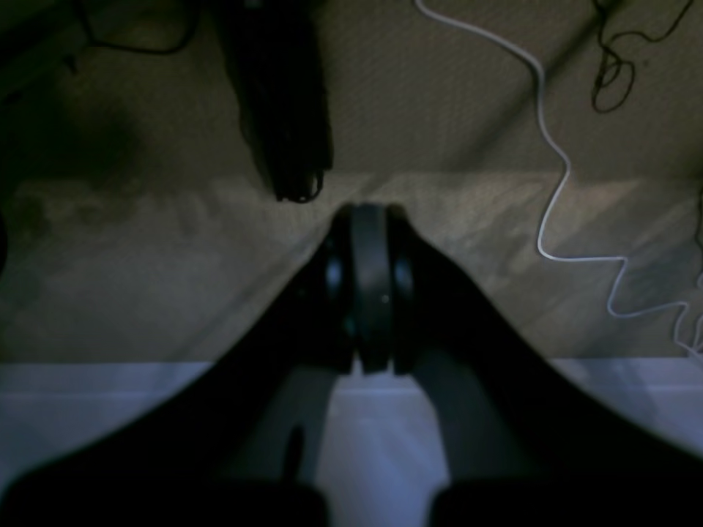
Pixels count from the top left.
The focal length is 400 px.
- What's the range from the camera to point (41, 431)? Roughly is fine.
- ~124 centimeters.
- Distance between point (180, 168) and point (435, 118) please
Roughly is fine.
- ~46 centimeters.
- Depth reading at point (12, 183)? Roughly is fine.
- ~76 centimeters.
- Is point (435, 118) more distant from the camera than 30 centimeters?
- Yep.
